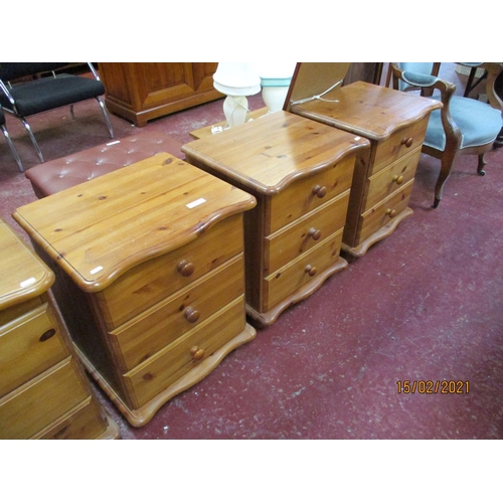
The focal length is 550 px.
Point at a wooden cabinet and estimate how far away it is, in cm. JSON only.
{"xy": [147, 277], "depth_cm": 128.7}
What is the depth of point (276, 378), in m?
1.64
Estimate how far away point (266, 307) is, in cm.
174.5
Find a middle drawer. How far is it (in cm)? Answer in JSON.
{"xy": [178, 314], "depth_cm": 141.8}
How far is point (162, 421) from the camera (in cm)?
152.7
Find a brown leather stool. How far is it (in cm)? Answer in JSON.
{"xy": [100, 161], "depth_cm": 190.9}
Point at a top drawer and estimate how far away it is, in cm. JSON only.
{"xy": [169, 272], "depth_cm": 133.1}
